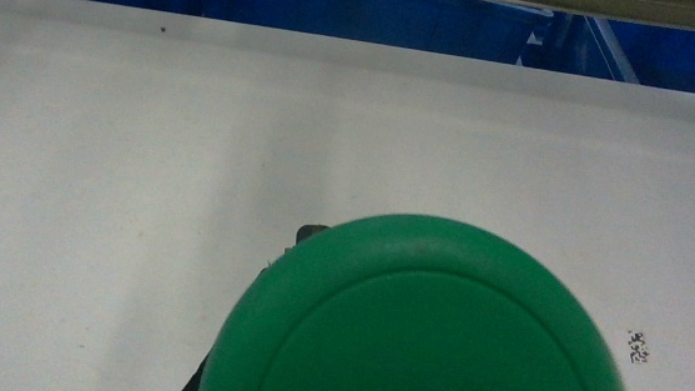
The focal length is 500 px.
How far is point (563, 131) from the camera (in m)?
0.382
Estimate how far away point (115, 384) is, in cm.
24.6
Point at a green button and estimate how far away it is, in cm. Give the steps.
Position in the image: (414, 352)
Edges: (217, 339), (603, 339)
Size in pixels = 603 − 217 = 386 px
Real size ≈ 5.4 cm
Distance = focal length × real size / size in pixels = 500 × 5.4 / 386 = 7.0 cm
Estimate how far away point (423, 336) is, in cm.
6.5
